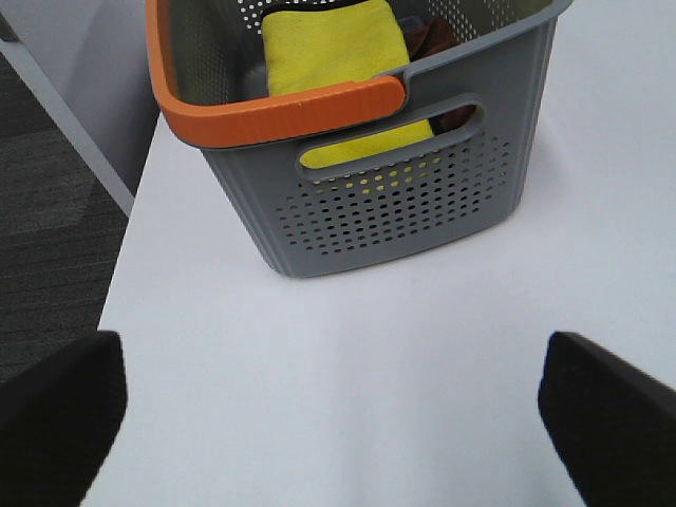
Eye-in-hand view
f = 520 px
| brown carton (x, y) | not found |
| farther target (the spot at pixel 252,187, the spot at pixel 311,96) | the spot at pixel 252,187 |
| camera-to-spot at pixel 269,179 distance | 31.8 centimeters |
